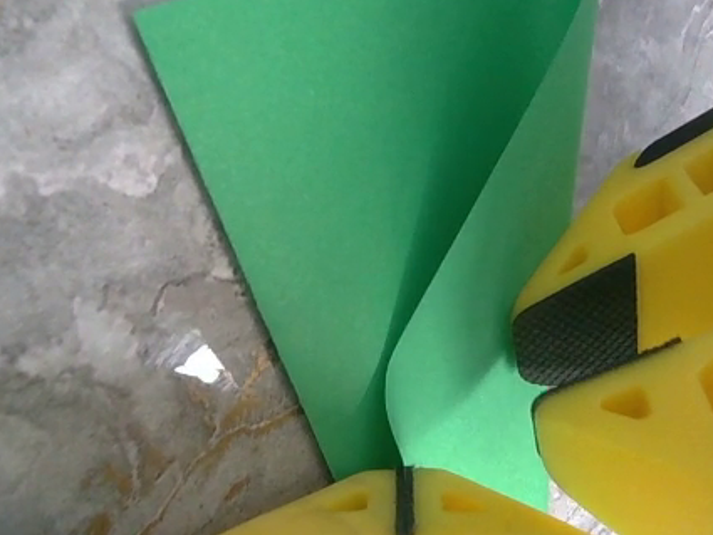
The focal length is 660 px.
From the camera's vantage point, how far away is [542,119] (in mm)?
112

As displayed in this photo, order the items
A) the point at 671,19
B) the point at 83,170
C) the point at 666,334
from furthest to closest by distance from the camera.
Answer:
the point at 671,19 → the point at 666,334 → the point at 83,170

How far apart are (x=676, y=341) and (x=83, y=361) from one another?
6.9cm

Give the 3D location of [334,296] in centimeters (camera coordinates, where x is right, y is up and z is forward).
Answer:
(-0.3, -0.4, 8.5)

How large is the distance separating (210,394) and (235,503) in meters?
0.01

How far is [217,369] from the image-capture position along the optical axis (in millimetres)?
76

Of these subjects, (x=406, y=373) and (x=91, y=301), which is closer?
(x=91, y=301)

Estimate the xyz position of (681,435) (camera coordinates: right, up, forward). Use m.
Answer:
(0.036, -0.019, 0.072)

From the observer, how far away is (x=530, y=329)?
105 millimetres

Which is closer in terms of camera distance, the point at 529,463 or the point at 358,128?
the point at 358,128

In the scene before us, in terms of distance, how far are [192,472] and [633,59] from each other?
0.415 ft

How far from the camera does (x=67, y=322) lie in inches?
2.52

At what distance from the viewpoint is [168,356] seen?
0.236ft

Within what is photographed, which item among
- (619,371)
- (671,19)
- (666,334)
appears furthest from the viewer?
(671,19)

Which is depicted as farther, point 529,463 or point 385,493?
point 529,463

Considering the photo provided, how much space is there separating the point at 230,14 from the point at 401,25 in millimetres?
26

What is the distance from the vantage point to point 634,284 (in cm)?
9.8

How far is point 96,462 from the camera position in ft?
0.22

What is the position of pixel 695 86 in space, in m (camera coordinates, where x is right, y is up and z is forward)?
(0.092, 0.049, 0.172)

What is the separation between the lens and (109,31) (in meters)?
0.06

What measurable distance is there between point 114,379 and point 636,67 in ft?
0.42

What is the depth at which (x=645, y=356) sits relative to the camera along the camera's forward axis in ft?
0.27

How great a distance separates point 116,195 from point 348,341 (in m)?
0.04
